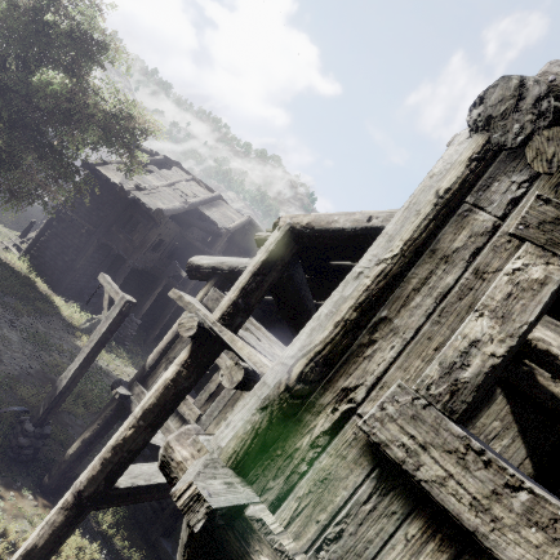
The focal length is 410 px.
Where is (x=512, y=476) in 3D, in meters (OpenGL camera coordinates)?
(0.96, -0.82, -1.71)

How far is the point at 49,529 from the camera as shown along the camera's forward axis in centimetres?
533

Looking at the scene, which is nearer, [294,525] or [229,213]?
[294,525]

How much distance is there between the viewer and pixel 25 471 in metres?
8.82

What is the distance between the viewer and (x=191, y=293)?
1023 inches

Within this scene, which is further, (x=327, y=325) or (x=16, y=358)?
(x=16, y=358)

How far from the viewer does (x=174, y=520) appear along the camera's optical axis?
9.75 metres

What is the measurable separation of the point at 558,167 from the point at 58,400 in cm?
1004

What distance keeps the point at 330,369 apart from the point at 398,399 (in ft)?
1.32

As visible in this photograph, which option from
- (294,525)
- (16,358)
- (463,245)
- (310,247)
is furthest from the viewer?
(16,358)

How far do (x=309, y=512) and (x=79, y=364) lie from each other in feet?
27.6

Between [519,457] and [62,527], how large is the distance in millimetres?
9229

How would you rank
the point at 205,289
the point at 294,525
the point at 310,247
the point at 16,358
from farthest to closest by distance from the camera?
the point at 16,358 > the point at 205,289 > the point at 310,247 > the point at 294,525

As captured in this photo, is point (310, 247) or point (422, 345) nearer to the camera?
point (422, 345)

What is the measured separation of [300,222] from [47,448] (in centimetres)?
919

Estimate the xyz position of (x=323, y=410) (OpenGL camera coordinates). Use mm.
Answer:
(229, -699, -2187)

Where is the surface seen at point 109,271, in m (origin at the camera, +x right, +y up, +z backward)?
(-10.43, 0.49, -24.98)

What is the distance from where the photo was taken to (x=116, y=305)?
9161mm

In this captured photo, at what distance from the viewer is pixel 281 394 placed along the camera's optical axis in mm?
2241

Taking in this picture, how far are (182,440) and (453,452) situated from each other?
1.44 meters

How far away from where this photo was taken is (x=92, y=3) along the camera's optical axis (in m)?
12.4

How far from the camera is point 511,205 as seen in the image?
2185 millimetres

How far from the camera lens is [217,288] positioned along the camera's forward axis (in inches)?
344
